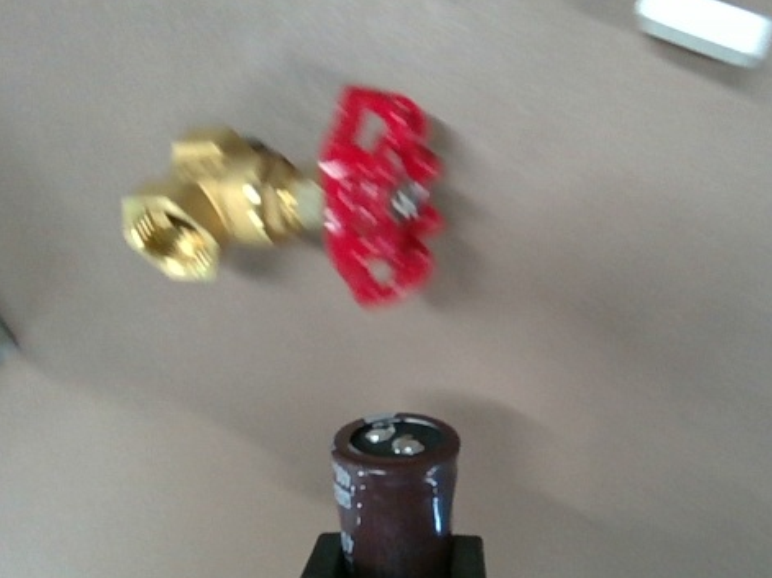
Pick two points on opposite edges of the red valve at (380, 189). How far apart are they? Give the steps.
Physical span ≈ 4.7 cm
Edges: (377, 93), (384, 304)
Span in pixels = sqrt((384 - 377)^2 + (304 - 93)^2) = 211 px
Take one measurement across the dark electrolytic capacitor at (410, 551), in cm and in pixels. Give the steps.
Physical span ≈ 2.4 cm
Edges: (345, 551), (449, 551)
Span in pixels = 449 - 345 = 104 px
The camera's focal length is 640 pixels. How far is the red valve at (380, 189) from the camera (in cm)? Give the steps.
Distance from the camera = focal length * physical span / span in pixels = 640 * 4.7 / 211 = 14.3 cm
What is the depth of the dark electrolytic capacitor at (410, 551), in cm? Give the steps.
Distance from the camera = focal length * physical span / span in pixels = 640 * 2.4 / 104 = 14.8 cm
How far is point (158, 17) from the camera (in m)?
0.17
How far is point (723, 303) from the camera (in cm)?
17.4
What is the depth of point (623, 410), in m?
0.19
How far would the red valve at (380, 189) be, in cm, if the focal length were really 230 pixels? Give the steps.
Distance from the camera = focal length * physical span / span in pixels = 230 * 4.7 / 211 = 5.1 cm
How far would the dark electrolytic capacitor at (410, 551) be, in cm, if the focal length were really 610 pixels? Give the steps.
Distance from the camera = focal length * physical span / span in pixels = 610 * 2.4 / 104 = 14.1 cm
